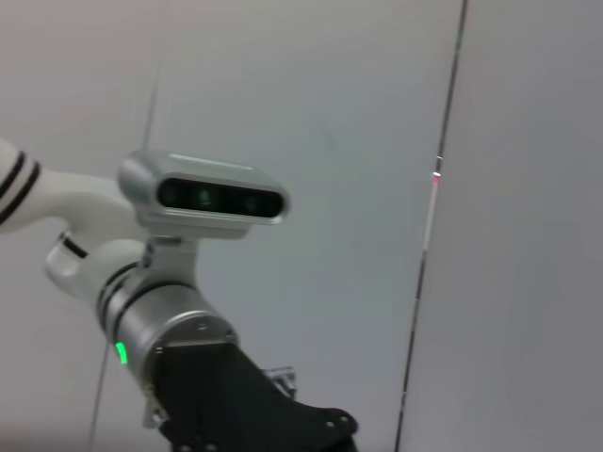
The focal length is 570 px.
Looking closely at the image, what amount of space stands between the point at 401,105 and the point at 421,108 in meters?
0.03

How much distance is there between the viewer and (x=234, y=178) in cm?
30.9

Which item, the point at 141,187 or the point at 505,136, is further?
the point at 505,136

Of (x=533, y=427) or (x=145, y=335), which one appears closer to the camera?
(x=145, y=335)

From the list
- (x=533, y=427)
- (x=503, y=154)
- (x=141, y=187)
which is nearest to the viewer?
(x=141, y=187)

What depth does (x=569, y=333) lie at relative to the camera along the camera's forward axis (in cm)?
60.5

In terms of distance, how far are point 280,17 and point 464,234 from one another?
386 mm

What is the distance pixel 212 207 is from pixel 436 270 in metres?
0.58

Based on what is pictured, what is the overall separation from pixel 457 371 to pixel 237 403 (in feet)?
1.84

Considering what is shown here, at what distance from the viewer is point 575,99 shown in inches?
25.68

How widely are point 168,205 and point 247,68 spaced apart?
0.51m

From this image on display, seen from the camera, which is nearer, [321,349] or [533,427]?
[533,427]

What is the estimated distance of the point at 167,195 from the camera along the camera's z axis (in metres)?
0.28

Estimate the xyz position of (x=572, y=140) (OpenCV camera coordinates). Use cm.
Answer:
(29.6, -9.7, 64.5)

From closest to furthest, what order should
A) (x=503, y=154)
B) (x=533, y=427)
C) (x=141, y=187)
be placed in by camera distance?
(x=141, y=187), (x=533, y=427), (x=503, y=154)

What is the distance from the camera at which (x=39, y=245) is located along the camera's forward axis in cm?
68.4

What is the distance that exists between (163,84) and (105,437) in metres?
0.45

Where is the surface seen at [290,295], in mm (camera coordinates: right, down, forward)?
(-24, 94, 790)

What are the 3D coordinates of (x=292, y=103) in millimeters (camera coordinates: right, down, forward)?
(-21, -170, 779)

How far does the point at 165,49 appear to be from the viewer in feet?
2.37

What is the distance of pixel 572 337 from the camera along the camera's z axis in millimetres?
602

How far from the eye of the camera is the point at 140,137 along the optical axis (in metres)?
0.71

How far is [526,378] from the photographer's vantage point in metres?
0.65
